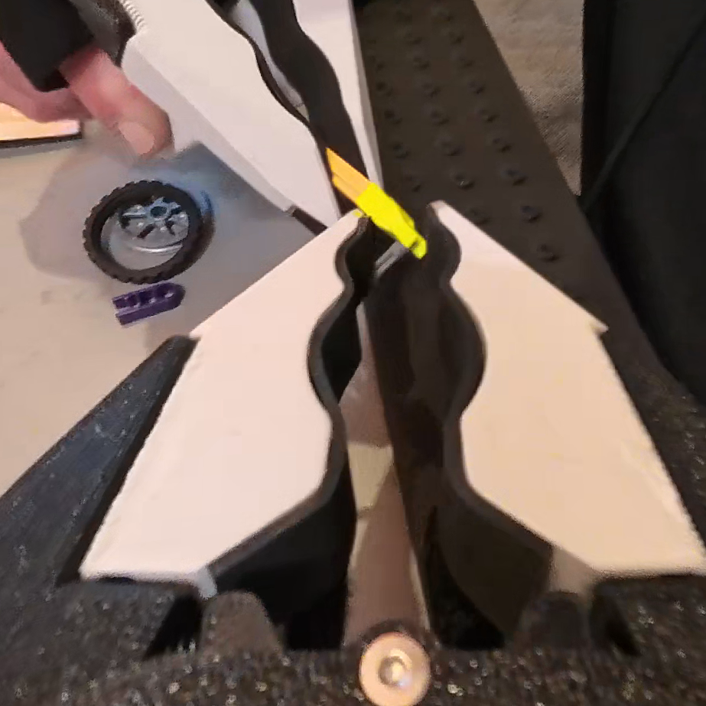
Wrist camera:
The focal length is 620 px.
Query: Camera-wise, the point at x=590, y=496 or the point at x=443, y=92, which is closer? Use a full sentence.
Result: From the camera's viewpoint, the closer of the point at x=590, y=496 and the point at x=443, y=92 is the point at x=590, y=496.
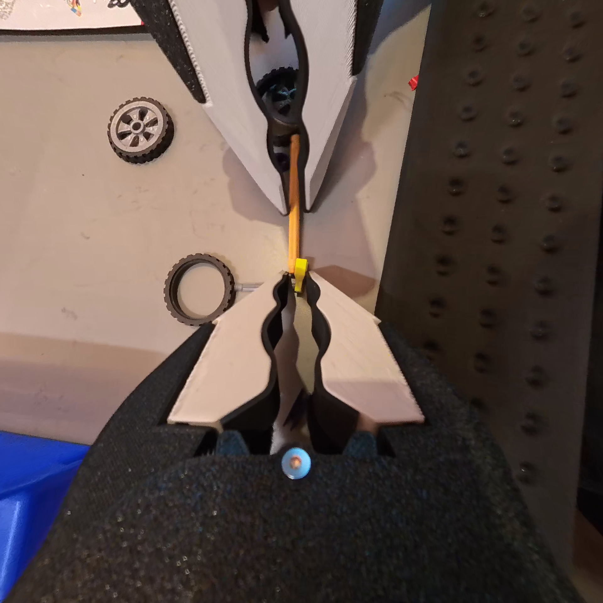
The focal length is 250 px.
Query: Camera-wise, the point at x=49, y=29 or the point at x=600, y=35, which is closer? Use a full sentence.
Result: From the camera's viewpoint, the closer of the point at x=49, y=29 and the point at x=600, y=35 is the point at x=600, y=35.
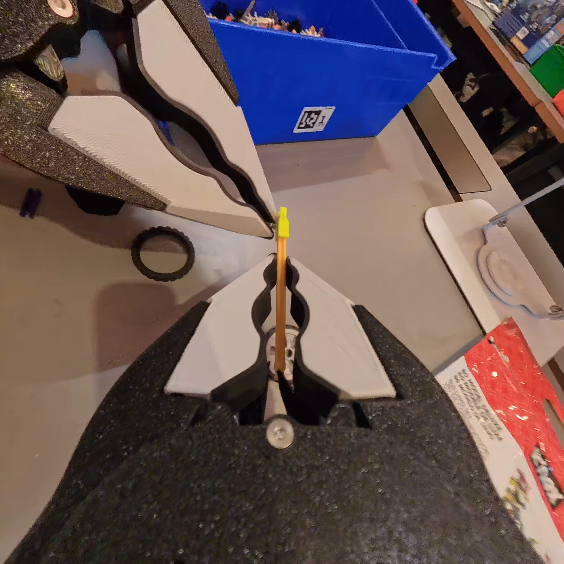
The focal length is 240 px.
Query: Camera-wise, the point at x=461, y=97 or the point at x=81, y=245, which is closer? Use a full sentence.
Result: From the camera's viewpoint, the closer of the point at x=461, y=97 and the point at x=81, y=245 is the point at x=81, y=245.
